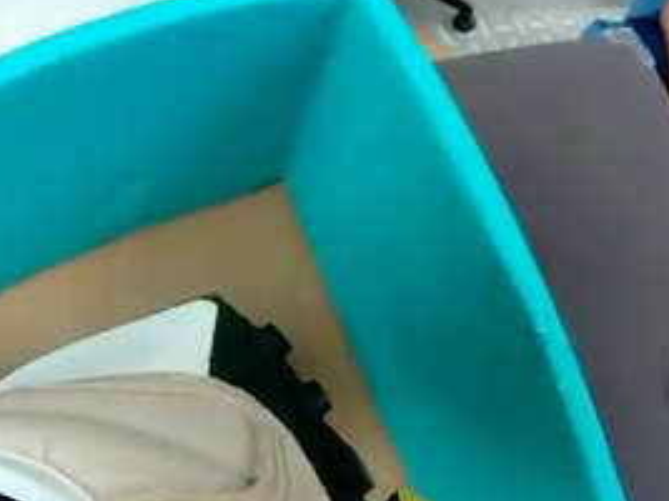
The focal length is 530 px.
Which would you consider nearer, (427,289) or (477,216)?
(477,216)

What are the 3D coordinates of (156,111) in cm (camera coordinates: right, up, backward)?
(-5.1, 4.1, -14.3)

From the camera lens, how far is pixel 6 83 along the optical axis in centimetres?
9.8

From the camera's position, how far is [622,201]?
307mm

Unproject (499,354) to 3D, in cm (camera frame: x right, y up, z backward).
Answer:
(4.1, -2.5, -12.4)

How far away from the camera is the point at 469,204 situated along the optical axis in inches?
4.53

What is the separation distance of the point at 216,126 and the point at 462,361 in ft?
0.35

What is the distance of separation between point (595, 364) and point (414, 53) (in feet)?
0.76

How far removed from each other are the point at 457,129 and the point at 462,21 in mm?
1333

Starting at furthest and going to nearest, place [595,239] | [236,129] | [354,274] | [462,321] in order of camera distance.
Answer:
[595,239], [354,274], [236,129], [462,321]

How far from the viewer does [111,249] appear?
0.22 metres

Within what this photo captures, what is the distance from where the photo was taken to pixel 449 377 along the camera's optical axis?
0.510ft

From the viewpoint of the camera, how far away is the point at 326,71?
0.16 m

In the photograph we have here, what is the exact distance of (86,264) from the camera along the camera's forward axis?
21.6 cm

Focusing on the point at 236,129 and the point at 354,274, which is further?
the point at 354,274

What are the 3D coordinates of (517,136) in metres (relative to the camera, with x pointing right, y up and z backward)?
(0.110, 0.071, -0.302)

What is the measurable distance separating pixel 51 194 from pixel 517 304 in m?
0.14

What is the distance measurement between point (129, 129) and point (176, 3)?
4.7 centimetres

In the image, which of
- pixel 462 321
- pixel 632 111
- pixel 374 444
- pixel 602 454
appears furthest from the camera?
pixel 632 111

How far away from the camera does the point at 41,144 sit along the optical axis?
12.7 centimetres

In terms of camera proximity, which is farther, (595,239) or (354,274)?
(595,239)

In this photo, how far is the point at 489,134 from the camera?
0.30 metres

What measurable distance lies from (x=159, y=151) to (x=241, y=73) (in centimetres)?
4.2
